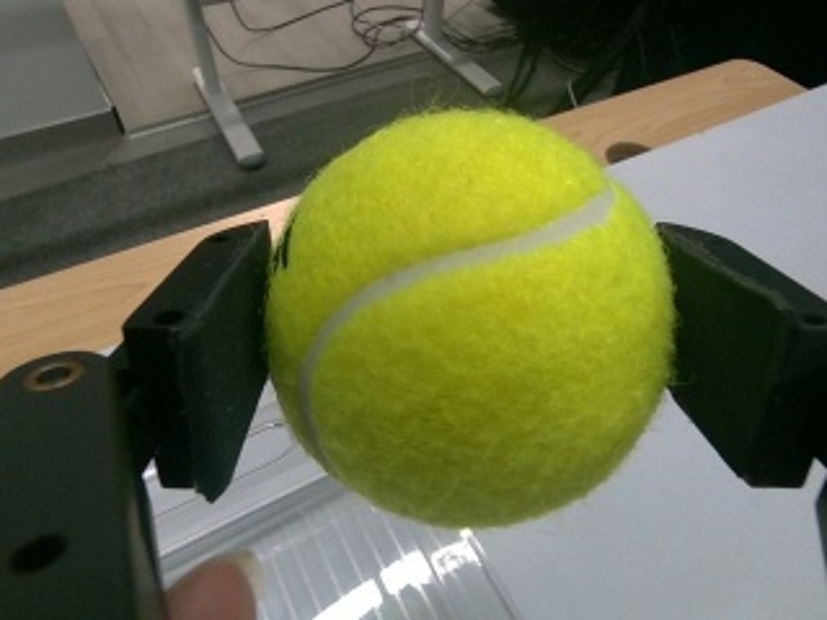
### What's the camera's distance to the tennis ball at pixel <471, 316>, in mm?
76

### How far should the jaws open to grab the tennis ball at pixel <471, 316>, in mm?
67

